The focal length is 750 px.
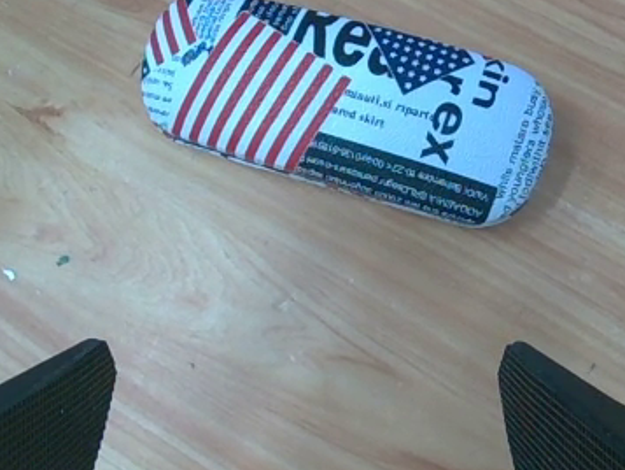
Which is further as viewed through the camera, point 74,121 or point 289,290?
point 74,121

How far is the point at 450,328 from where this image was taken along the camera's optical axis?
28.9 centimetres

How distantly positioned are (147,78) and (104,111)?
0.138 ft

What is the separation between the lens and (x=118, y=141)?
0.328 meters

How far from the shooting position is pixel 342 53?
274 mm

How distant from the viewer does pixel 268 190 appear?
1.023 feet

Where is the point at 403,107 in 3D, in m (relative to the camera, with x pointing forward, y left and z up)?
(0.268, -0.033, 0.045)

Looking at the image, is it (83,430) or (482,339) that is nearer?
(83,430)

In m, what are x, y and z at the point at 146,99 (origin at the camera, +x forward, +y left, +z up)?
(0.302, 0.066, 0.054)

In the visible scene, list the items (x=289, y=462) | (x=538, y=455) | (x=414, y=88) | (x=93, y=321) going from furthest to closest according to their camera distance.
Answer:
(x=93, y=321) → (x=289, y=462) → (x=414, y=88) → (x=538, y=455)

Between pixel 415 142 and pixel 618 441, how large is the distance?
7.27 inches

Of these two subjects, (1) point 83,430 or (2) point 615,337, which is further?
(2) point 615,337

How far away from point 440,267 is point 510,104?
0.226 feet

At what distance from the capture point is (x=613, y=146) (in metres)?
0.290

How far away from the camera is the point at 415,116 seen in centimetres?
26.7

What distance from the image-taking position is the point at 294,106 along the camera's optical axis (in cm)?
27.8

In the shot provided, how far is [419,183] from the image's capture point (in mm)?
270

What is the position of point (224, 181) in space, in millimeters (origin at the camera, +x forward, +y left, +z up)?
(316, 36, 22)

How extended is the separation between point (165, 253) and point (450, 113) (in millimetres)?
131

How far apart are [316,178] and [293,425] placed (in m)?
0.096

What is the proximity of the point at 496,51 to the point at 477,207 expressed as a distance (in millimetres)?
76

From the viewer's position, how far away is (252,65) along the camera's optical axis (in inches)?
11.10

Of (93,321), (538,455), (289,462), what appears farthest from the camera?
(93,321)
